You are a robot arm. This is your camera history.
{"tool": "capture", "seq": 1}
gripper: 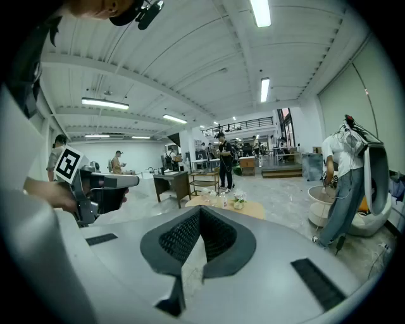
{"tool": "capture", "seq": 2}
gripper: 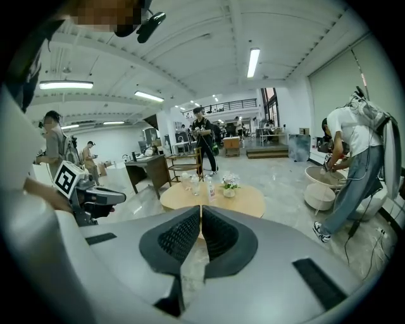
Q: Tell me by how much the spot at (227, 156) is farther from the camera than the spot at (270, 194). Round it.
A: ~8 feet
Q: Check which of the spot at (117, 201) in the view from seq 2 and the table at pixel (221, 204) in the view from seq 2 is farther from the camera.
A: the table at pixel (221, 204) in the view from seq 2
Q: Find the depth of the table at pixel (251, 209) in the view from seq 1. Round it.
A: ~3 feet
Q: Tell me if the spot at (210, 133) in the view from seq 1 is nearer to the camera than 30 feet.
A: yes
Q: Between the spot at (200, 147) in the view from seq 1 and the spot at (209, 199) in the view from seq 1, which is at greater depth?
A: the spot at (200, 147) in the view from seq 1
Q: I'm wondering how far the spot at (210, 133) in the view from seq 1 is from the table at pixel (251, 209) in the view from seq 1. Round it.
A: ~18 feet
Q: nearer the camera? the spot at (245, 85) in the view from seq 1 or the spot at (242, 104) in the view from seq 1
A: the spot at (245, 85) in the view from seq 1
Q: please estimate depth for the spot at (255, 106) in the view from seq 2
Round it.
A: ~15 feet
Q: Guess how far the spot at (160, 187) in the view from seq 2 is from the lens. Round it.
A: ~6 feet
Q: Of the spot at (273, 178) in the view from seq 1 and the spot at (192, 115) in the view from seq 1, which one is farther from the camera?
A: the spot at (192, 115) in the view from seq 1
